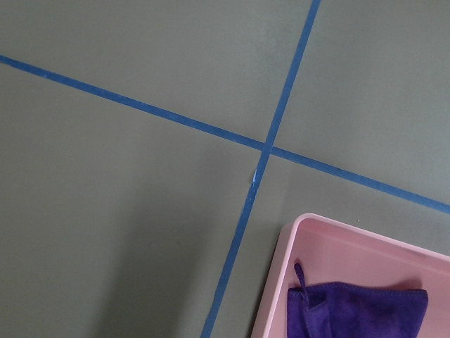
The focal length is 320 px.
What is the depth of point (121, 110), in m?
0.396
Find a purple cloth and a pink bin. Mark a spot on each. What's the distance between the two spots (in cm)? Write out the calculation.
Purple cloth: at (330, 310), depth ≈ 35.3 cm
Pink bin: at (335, 251), depth ≈ 37.2 cm
Difference across the image ≈ 6.0 cm
Depth difference = 37.2 - 35.3 = 1.9 cm
Total distance = √(difference across the image² + depth difference²) = √(6.0² + 1.9²) = 6.3 cm
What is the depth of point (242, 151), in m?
0.390
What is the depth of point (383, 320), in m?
0.344
